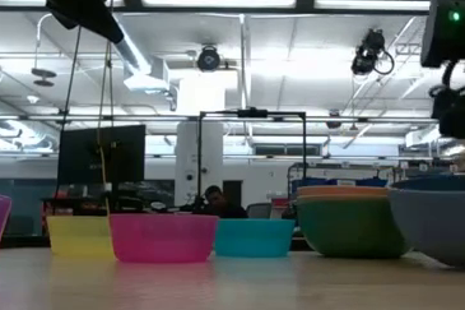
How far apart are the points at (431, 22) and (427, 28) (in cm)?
1.5
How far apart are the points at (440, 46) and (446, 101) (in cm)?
5.9
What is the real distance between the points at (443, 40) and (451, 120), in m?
0.09
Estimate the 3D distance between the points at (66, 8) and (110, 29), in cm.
3.7
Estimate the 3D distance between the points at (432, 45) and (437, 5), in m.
0.04
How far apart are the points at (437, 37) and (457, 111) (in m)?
0.08
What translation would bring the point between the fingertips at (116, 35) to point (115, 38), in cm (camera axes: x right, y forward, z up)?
-0.4, 0.8, -0.1
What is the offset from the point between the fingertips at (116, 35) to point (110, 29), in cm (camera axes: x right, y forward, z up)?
-0.1, -1.2, 0.0
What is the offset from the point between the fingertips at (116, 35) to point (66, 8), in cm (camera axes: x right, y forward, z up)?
-3.4, -2.5, 1.4
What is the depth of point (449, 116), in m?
0.38
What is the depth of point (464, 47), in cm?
40.3
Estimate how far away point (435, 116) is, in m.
0.45
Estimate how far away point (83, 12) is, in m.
0.35
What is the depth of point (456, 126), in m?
0.37
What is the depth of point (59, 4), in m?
0.35
